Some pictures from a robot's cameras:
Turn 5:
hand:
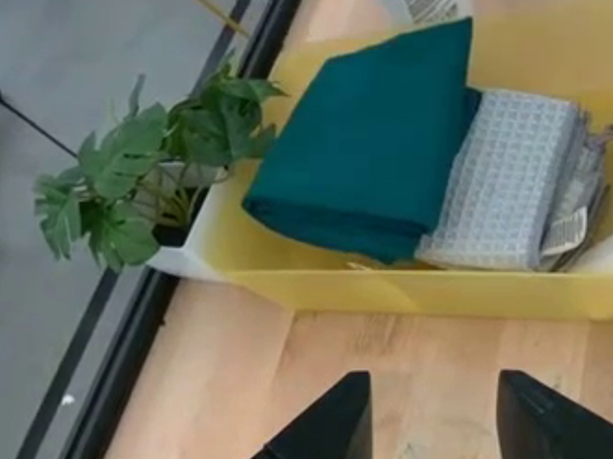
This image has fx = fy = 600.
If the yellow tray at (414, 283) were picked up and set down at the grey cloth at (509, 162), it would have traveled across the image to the right.
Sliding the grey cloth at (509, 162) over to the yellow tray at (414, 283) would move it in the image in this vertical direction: down.
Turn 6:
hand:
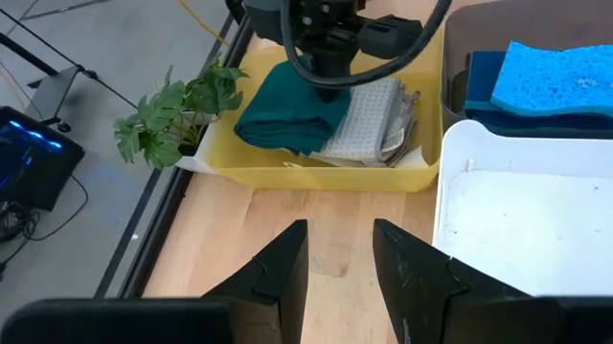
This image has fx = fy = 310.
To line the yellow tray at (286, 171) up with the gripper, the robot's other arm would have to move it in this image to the right.
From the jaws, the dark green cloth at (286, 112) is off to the left as seen in the photo.
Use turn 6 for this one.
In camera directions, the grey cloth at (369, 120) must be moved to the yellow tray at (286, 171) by 86 millimetres left, 53 millimetres down and 1 millimetre forward.
